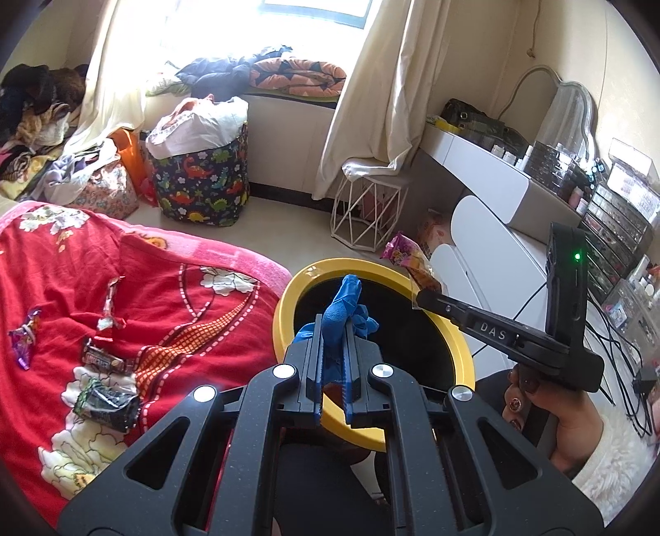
Operator: I need to know: is the spot at (507, 398) nearer the camera than the spot at (346, 246) is? (yes/no)
Robot: Yes.
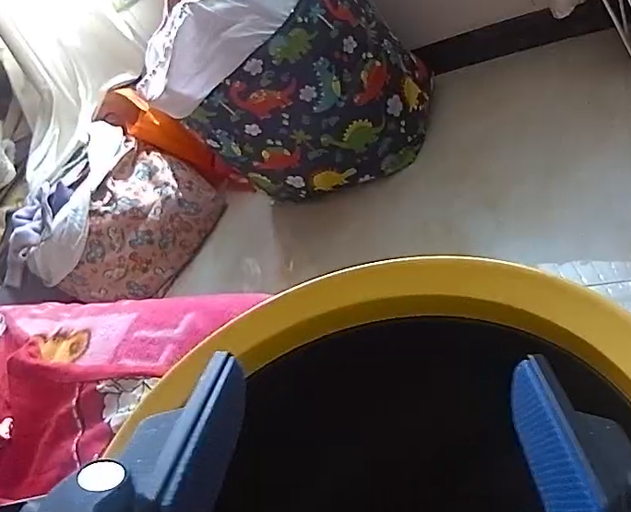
Operator: I need to know: is the spot at (523, 101) nearer the camera than the spot at (343, 503) is? (yes/no)
Robot: No.
